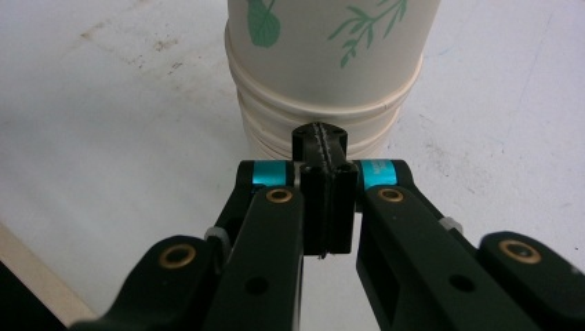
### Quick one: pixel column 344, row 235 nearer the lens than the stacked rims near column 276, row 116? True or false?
true

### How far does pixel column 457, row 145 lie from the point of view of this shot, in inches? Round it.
9 in

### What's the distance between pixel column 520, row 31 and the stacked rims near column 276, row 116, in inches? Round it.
12 in

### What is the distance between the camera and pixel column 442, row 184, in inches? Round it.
8 in

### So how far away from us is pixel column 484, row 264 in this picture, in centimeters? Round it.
6 cm

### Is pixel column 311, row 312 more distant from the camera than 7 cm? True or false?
true

